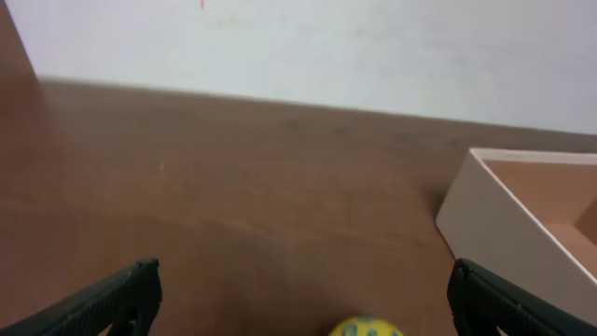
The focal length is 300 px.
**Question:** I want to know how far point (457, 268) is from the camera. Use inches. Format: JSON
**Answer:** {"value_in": 3.7}

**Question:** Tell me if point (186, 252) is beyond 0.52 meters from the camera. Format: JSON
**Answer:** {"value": false}

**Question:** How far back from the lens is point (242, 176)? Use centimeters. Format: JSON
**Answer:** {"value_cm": 39.8}

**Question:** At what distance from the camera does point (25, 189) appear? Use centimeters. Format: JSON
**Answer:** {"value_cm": 34.3}

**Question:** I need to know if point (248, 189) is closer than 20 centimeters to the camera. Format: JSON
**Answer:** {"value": false}

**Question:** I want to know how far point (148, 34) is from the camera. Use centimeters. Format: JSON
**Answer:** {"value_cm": 53.3}

